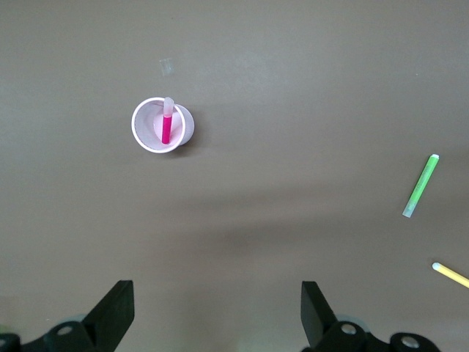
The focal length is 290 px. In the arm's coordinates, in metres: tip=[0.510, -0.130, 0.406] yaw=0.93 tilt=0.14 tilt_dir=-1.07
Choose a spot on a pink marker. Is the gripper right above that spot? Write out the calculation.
Pink marker: pixel (168, 104)
Spot straight below the gripper: (243, 166)
Error right in the picture ≈ -0.112 m
Error up in the picture ≈ 0.119 m
Picture right, in the arm's axes = (cos(yaw), sin(yaw)) = (cos(0.93), sin(0.93)) = (0.598, 0.802)
Picture up, in the arm's axes = (-sin(yaw), cos(yaw)) = (-0.802, 0.598)
Move = error right · picture right + error up · picture up = -0.112 · (0.598, 0.802) + 0.119 · (-0.802, 0.598) = (-0.162, -0.019) m
Goal = tip + move = (0.510, -0.130) + (-0.162, -0.019) = (0.348, -0.149) m
Distance to move = √((-0.162)² + (-0.019)²) = 0.163 m
Lined up (within 0.02 m)? 0.163 ≥ 0.02, so no
